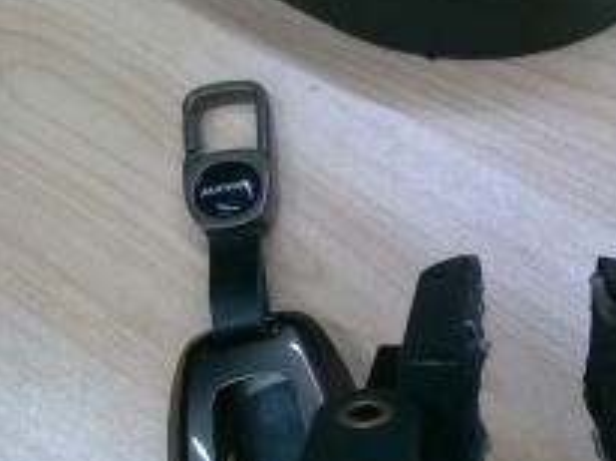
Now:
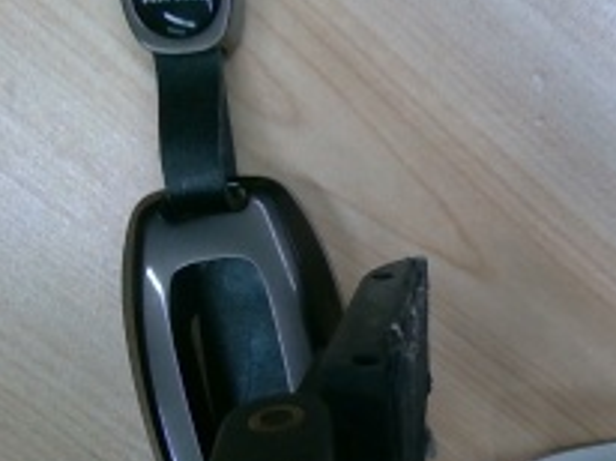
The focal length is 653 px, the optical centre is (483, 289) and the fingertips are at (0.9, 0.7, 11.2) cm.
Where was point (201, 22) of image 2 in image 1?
[244, 205]
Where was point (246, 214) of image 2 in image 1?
[280, 338]
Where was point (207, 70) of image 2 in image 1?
[249, 237]
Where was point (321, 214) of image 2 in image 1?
[343, 347]
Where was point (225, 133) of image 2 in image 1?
[263, 283]
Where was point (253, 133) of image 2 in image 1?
[285, 289]
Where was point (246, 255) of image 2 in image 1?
[280, 372]
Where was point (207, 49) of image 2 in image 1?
[249, 222]
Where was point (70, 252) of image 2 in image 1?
[122, 407]
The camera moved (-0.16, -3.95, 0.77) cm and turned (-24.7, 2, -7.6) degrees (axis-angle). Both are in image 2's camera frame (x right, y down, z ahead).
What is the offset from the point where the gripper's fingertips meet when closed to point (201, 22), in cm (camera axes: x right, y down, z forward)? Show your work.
Same point in image 1: (244, 205)
Lens distortion: small
Corrected for the turn = (244, 205) rotated by (24.7, -2, 7.6) degrees = (208, -165)
Disparity in y = -165 - 22 = -187 px
Pixels from centre = -165 - 289 = -454 px
Depth = (focal length * move down - pixels from centre * move ahead) / disparity = (653 * (-3.95) - (-454) * 0.77) / (-187) = (-2579.35 - (-349.58)) / (-187) = -2229.77 / (-187) = 11.9 cm
Right of the camera = (x - centre x) * depth / focal length = (201 - 483) * 11.9 / 653 = -5.1 cm
Down from the camera = (y - centre y) * depth / focal length = (22 - 289) * 11.9 / 653 = -4.9 cm
From the fingertips = (right, down, depth) - fingertips = (-5.1, -4.9, 11.9) - (0.9, 0.7, 11.2) = (-6.0, -5.6, 0.7) cm
Would closing now pinch that exact spot? no
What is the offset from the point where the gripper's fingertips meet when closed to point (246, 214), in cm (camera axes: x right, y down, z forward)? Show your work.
Same point in image 1: (280, 338)
Lens distortion: small
Corrected for the turn = (280, 338) rotated by (24.7, -2, 7.6) degrees = (253, 13)
Disparity in y = 13 - 214 = -201 px
Pixels from centre = 13 - 289 = -276 px
Depth = (focal length * move down - pixels from centre * move ahead) / disparity = (653 * (-3.95) - (-276) * 0.77) / (-201) = (-2579.35 - (-212.52)) / (-201) = -2366.83 / (-201) = 11.8 cm
Right of the camera = (x - centre x) * depth / focal length = (246 - 483) * 11.8 / 653 = -4.3 cm
Down from the camera = (y - centre y) * depth / focal length = (214 - 289) * 11.8 / 653 = -1.4 cm
From the fingertips = (right, down, depth) - fingertips = (-4.3, -1.4, 11.8) - (0.9, 0.7, 11.2) = (-5.2, -2.1, 0.6) cm
Would closing now pinch that exact spot? no
